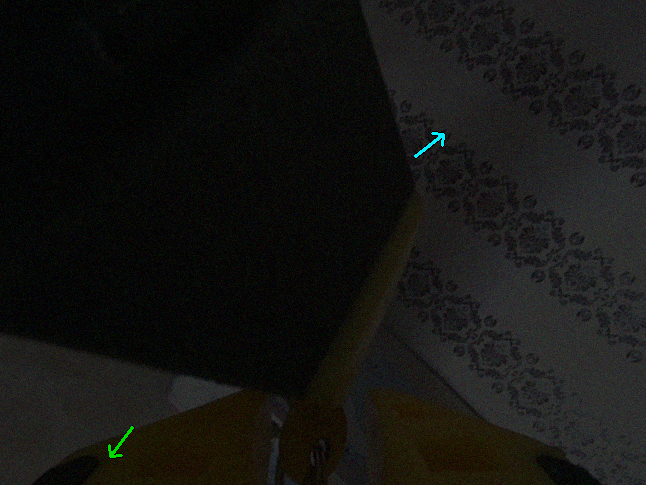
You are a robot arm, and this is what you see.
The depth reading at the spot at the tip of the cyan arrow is 515 millimetres.
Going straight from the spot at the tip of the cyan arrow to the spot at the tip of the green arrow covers 506 millimetres.
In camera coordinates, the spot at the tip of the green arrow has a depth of 65 millimetres.
